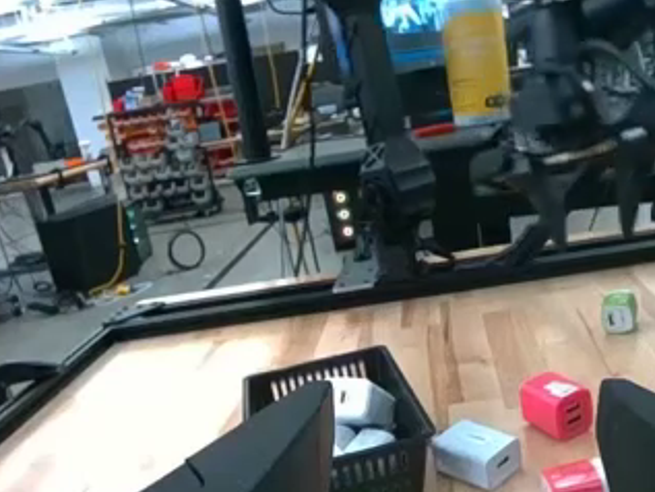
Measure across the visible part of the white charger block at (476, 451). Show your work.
Real size ≈ 3.7 cm
Edge pixels: (466, 480), (486, 425)
Apparent size = √((486 - 466)² + (480 - 425)²) = 59 px
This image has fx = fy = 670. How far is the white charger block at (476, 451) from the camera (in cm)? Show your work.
Distance from the camera = focal length × real size / apparent size = 670 × 3.7 / 59 = 42.0 cm
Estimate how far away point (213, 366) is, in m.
0.678
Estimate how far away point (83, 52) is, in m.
4.420
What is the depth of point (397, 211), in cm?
76.6
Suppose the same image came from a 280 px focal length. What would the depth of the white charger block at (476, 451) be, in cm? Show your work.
Distance from the camera = focal length × real size / apparent size = 280 × 3.7 / 59 = 17.6 cm
